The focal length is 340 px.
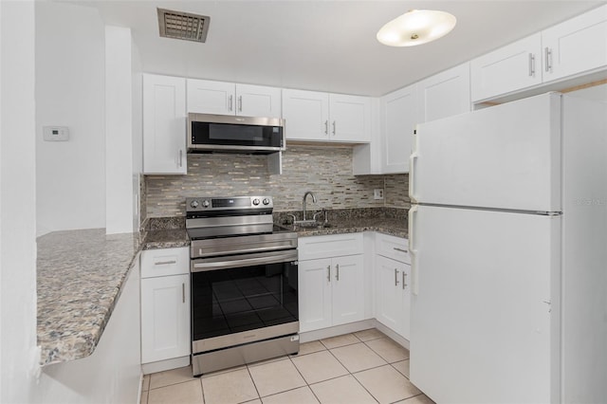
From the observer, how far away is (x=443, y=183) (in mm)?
1765

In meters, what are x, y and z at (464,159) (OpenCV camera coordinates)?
(0.78, -0.21, 1.64)

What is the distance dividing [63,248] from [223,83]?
1713 mm

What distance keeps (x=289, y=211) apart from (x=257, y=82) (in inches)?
47.0

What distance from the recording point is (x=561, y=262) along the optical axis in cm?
132

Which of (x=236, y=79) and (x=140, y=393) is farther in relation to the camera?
(x=236, y=79)

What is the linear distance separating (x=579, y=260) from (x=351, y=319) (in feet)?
5.95

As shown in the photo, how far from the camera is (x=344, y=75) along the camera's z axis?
2633 millimetres

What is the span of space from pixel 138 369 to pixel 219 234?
0.96 metres

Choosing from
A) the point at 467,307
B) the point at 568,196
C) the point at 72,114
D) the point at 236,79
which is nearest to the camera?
the point at 568,196

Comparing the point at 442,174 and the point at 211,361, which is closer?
the point at 442,174

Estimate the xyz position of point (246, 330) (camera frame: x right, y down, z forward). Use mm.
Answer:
(-408, 913, 2389)

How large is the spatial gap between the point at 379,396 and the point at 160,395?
4.37 feet

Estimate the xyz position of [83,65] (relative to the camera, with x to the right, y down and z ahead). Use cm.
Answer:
(-128, -80, 197)

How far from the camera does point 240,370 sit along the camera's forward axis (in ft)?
7.66

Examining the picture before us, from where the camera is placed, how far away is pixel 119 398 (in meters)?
1.28

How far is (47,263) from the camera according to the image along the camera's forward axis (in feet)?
4.02

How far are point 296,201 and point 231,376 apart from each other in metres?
1.60

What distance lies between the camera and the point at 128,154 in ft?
6.36

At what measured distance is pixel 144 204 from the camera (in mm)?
2684

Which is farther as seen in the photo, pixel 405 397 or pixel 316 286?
pixel 316 286

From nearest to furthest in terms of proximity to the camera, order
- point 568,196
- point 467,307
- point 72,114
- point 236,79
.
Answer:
1. point 568,196
2. point 467,307
3. point 72,114
4. point 236,79

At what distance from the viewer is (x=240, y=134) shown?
2574 millimetres
